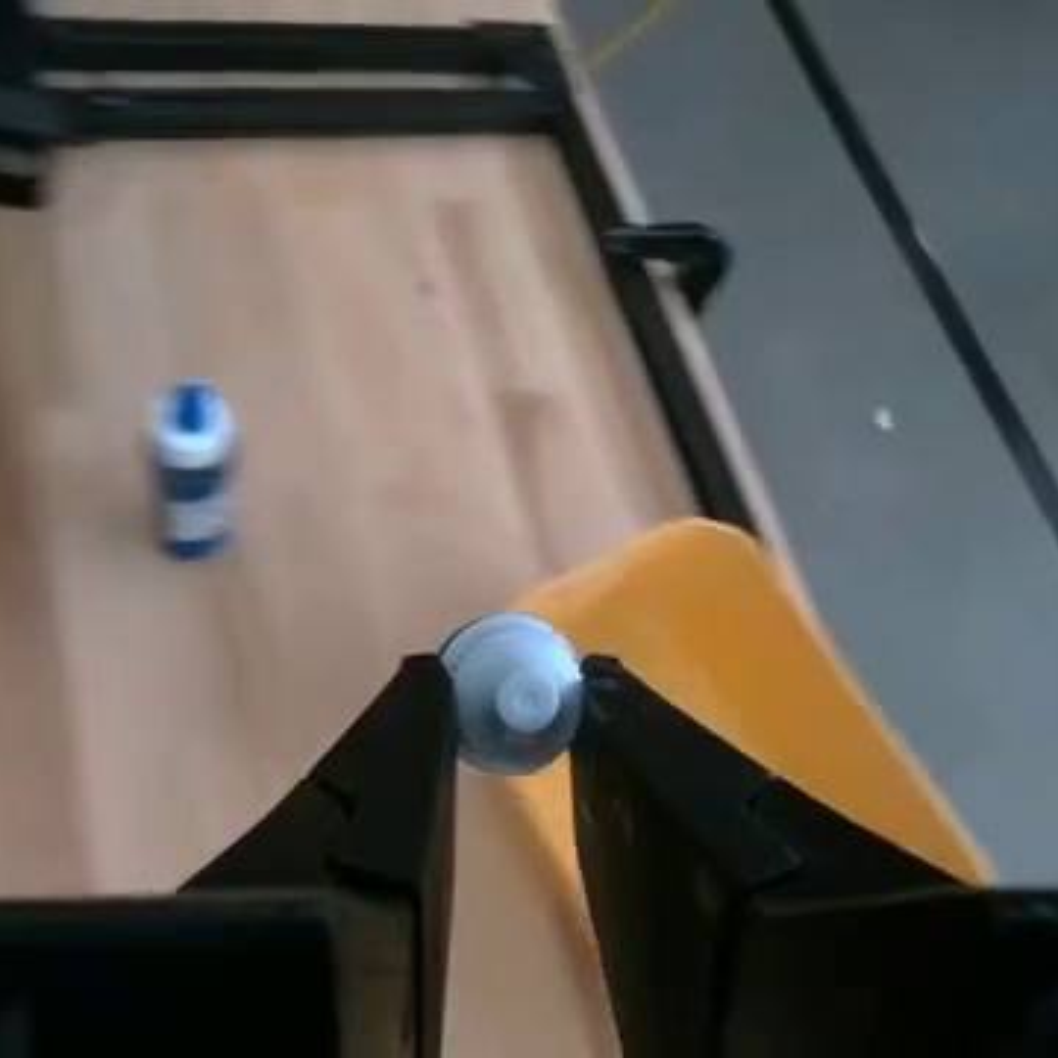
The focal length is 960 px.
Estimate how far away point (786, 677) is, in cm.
41.6
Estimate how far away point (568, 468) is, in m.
0.50
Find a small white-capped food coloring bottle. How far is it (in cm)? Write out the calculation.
Location: (506, 697)
Endpoints: (499, 612), (533, 773)
Size in pixels = sqrt((533 - 499)^2 + (773 - 612)^2) = 165 px
Real size: about 1.9 cm
Depth = focal length * real size / size in pixels = 960 * 1.9 / 165 = 11.1 cm
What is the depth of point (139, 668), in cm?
40.7
